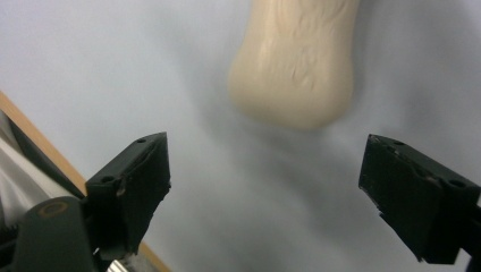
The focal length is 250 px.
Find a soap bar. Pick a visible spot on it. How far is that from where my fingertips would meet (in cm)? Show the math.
Where the fingertips would meet: pixel (259, 150), depth ≈ 11.2 cm
Soap bar: pixel (290, 83), depth ≈ 9.2 cm
Ahead = object depth - fingertip depth = 9.2 - 11.2 = -2.0 cm
Right of the fingertips ≈ 1.0 cm
Down from the fingertips ≈ -2.6 cm
Total distance = √(ahead² + right² + down²) = √((-2.0)² + 1.0² + (-2.6)²) = 3.4 cm
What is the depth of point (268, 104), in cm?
10.0
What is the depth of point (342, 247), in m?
0.15
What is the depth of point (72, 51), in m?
0.14
